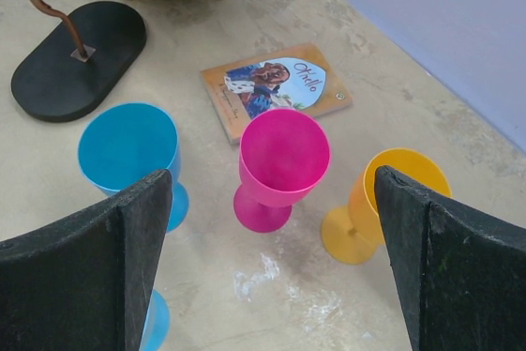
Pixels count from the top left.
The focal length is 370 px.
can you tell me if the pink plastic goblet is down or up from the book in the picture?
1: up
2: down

2

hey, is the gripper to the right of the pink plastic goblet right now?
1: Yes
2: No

2

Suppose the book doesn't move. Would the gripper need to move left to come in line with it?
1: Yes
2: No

2

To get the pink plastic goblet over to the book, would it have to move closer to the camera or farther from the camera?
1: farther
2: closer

1

